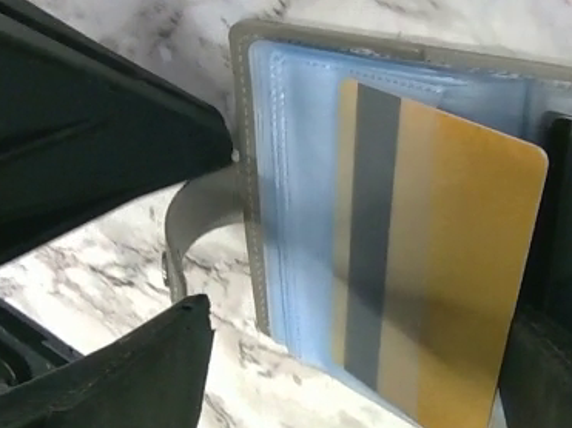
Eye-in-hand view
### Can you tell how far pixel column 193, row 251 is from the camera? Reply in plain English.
Roughly 8.9 inches.

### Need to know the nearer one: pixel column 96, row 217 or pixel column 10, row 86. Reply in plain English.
Pixel column 10, row 86 is the nearer one.

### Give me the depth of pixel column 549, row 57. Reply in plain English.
About 4.6 inches.

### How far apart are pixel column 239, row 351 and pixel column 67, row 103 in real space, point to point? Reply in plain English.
They're about 4.7 inches apart.

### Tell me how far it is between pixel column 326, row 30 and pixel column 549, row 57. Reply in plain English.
Looks like 2.2 inches.

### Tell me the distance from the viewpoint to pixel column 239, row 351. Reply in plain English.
Around 9.2 inches.

